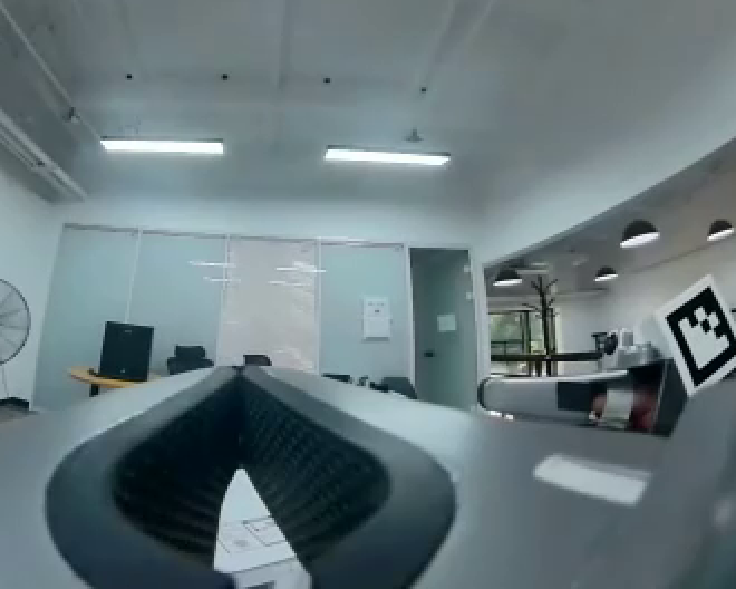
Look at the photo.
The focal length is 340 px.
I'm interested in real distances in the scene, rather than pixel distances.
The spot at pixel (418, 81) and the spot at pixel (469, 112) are 1.0 meters apart.
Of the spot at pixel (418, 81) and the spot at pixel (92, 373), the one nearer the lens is the spot at pixel (92, 373).
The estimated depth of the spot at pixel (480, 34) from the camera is 2.9 meters.
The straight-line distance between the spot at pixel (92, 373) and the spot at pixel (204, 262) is 1.9 meters.
